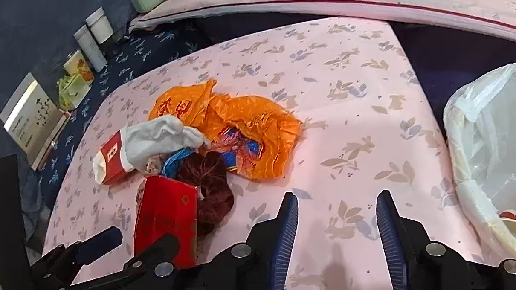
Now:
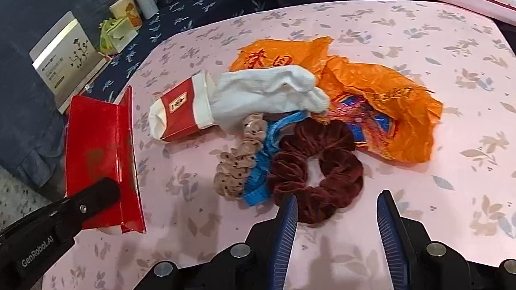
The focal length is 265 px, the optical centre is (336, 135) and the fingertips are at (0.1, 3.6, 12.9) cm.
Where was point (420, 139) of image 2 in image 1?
[274, 158]
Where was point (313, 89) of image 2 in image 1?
[188, 130]
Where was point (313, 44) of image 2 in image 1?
[205, 87]
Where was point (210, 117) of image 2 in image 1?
[128, 162]
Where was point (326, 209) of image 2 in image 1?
[204, 225]
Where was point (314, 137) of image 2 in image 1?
[196, 168]
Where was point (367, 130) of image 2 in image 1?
[240, 155]
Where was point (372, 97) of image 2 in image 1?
[243, 126]
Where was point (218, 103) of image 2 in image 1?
[128, 151]
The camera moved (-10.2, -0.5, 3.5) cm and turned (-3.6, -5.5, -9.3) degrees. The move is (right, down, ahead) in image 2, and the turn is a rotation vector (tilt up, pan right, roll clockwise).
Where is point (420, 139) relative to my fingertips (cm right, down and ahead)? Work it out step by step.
Same point in image 1: (274, 158)
Lens distortion: small
Without the rotation = (274, 158) rotated by (3.6, 5.5, 9.3) degrees = (299, 133)
Parallax in x = 299 - 420 = -121 px
Pixels from centre = 299 - 336 = -37 px
Depth = (focal length · move right - pixels from centre · move ahead) / parallax = (265 · (-10.2) - (-37) · 3.5) / (-121) = (-2703 - (-129.5)) / (-121) = -2573.5 / (-121) = 21.3 cm
Right of the camera ≈ 7.0 cm
Down from the camera ≈ 0.3 cm
Offset = (right, down, depth) - fingertips = (7.0, 0.3, 21.3) - (0.1, 3.6, 12.9) = (6.9, -3.3, 8.4) cm
Between the fingers? no
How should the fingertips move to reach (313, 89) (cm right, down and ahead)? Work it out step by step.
Same point in image 1: (188, 130)
Lens distortion: too large to triangulate
Depth ≈ 20.9 cm
Right of the camera = (x - centre x) · depth / focal length = (313 - 336) · 20.9 / 265 = -1.8 cm
Down from the camera = (y - centre y) · depth / focal length = (89 - 135) · 20.9 / 265 = -3.6 cm
Offset = (right, down, depth) - fingertips = (-1.8, -3.6, 20.9) - (0.1, 3.6, 12.9) = (-1.9, -7.2, 8.0) cm
Between the fingers? no
